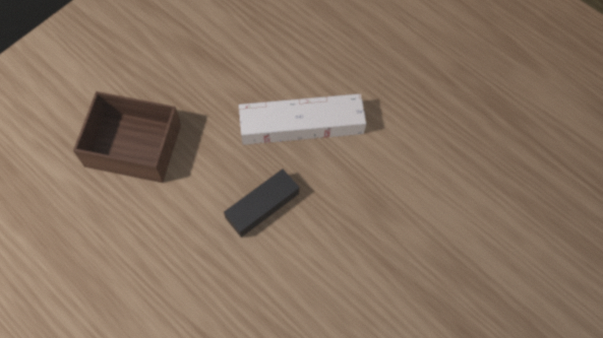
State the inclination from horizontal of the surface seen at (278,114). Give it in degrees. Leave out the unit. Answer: 0
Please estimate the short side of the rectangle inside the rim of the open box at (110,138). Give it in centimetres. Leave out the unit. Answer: 7.3
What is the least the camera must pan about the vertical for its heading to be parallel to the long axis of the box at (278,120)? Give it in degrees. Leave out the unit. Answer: 79
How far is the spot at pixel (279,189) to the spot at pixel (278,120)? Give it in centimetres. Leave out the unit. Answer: 8.5
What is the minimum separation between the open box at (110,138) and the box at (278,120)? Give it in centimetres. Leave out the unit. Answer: 7.3
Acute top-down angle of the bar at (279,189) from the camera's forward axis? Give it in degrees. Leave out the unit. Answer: 46
